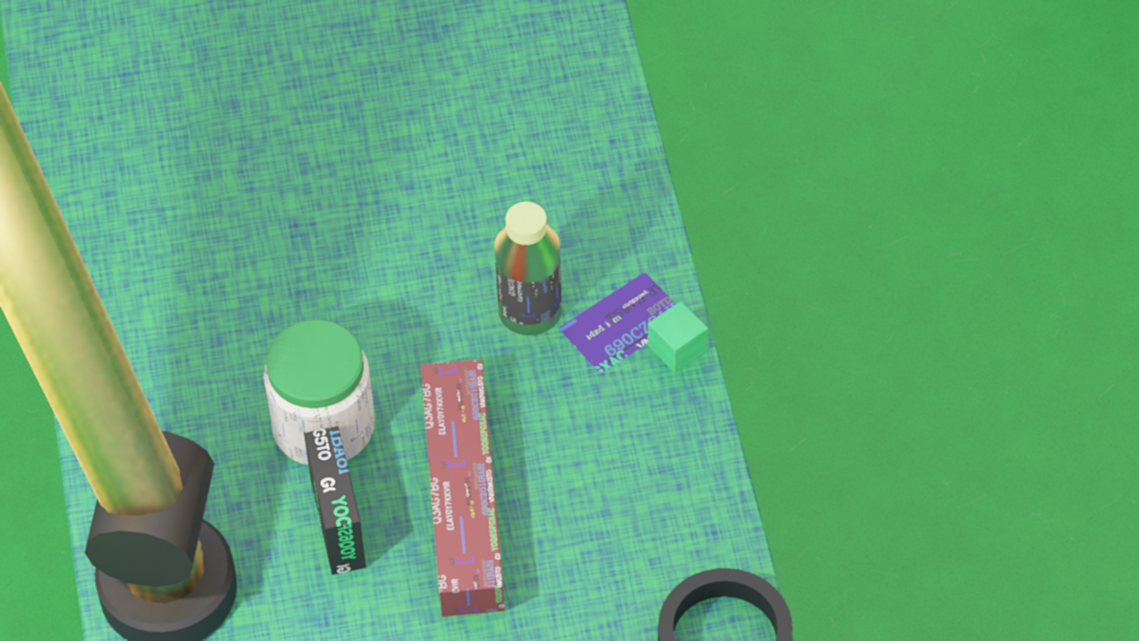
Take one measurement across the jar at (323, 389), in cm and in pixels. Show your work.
Physical size ≈ 7.7 cm
Endpoints: (267, 397), (370, 384)
Size in pixels = sqrt((370 - 267)^2 + (397 - 384)^2) = 104 px
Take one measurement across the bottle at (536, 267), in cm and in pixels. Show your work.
Physical size ≈ 4.9 cm
Endpoints: (496, 269), (560, 267)
Size in pixels = sqrt((560 - 496)^2 + (269 - 267)^2) = 64 px
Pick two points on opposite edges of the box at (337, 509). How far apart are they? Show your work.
Physical size ≈ 10.7 cm
Endpoints: (319, 430), (351, 570)
Size in pixels = sqrt((351 - 319)^2 + (570 - 430)^2) = 144 px
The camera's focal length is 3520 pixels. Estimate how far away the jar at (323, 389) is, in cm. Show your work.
Distance from the camera = focal length * physical size / size in pixels = 3520 * 7.7 / 104 = 260.6 cm
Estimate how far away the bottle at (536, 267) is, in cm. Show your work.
Distance from the camera = focal length * physical size / size in pixels = 3520 * 4.9 / 64 = 269.5 cm
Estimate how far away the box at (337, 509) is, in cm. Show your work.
Distance from the camera = focal length * physical size / size in pixels = 3520 * 10.7 / 144 = 261.6 cm
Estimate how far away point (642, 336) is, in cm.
272.3
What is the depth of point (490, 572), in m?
2.57
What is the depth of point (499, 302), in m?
2.71
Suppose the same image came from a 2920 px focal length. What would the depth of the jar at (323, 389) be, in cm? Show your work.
Distance from the camera = focal length * physical size / size in pixels = 2920 * 7.7 / 104 = 216.2 cm
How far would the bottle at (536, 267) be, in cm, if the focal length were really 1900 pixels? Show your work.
Distance from the camera = focal length * physical size / size in pixels = 1900 * 4.9 / 64 = 145.5 cm
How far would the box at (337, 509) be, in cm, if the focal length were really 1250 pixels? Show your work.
Distance from the camera = focal length * physical size / size in pixels = 1250 * 10.7 / 144 = 92.9 cm
